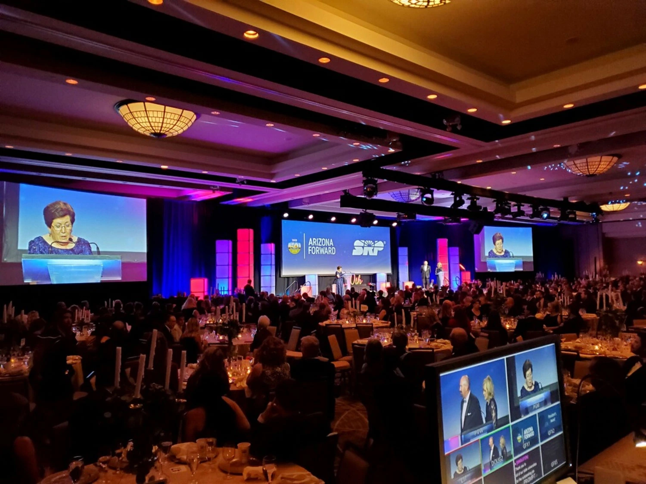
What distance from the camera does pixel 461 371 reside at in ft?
4.38

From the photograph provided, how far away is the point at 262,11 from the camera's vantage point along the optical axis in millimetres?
3963

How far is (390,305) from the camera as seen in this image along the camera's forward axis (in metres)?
10.7

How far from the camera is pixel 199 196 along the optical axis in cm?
1491

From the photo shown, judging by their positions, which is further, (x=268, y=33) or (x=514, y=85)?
(x=514, y=85)

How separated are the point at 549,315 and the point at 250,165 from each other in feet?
21.8

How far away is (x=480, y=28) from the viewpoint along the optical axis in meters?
4.90

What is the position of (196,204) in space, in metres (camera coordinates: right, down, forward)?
(-3.89, -1.15, 14.99)

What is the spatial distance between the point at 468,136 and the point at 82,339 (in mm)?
6444

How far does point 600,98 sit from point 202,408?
5645 mm

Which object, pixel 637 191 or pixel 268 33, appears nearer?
pixel 268 33

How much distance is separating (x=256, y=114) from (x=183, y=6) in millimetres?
2837

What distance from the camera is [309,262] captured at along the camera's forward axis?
1816cm

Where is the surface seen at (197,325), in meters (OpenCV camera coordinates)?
(-1.59, 1.06, 6.20)

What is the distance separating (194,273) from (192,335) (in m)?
9.50

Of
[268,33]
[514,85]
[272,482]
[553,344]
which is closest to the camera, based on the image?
[553,344]

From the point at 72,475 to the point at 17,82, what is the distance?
608 cm

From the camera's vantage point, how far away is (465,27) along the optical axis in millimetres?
4859

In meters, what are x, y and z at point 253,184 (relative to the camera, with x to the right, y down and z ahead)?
(-1.68, -1.38, 11.73)

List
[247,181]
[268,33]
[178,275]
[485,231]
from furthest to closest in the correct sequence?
[485,231] → [178,275] → [247,181] → [268,33]

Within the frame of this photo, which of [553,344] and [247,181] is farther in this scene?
[247,181]

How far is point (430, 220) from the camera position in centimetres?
2336

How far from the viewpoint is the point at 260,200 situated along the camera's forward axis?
15000mm
